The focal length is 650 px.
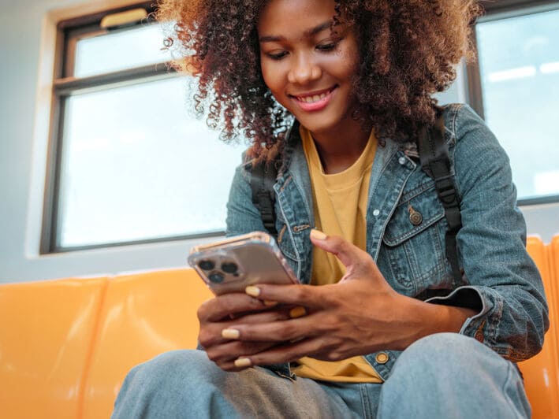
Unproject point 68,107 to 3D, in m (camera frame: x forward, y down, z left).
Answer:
(3.47, -0.54, 1.12)

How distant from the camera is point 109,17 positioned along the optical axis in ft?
11.1

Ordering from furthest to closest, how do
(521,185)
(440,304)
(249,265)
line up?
(521,185)
(440,304)
(249,265)

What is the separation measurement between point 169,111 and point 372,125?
6.96 ft

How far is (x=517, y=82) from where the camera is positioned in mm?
2660

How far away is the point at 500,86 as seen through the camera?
2.68 meters

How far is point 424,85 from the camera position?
1.31 m

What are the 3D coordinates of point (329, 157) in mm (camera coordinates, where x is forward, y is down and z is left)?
(1352, -109, -105)

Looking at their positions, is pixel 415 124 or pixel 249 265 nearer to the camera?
pixel 249 265

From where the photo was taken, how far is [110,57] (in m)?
3.44

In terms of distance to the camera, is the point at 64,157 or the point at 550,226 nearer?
the point at 550,226

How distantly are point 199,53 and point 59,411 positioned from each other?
3.82 feet

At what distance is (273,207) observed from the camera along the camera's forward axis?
1329mm

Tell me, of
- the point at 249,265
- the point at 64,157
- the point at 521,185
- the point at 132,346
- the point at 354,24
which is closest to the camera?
the point at 249,265

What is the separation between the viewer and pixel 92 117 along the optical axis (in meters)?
3.44

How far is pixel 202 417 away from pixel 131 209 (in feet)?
8.18

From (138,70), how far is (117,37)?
0.33m

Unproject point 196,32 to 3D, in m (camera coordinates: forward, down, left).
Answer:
(1.50, -0.41, 0.19)

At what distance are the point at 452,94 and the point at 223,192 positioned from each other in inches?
45.2

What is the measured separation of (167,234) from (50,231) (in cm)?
61

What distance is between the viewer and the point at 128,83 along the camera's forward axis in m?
3.37

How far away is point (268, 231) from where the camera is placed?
133 cm

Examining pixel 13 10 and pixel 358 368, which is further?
pixel 13 10
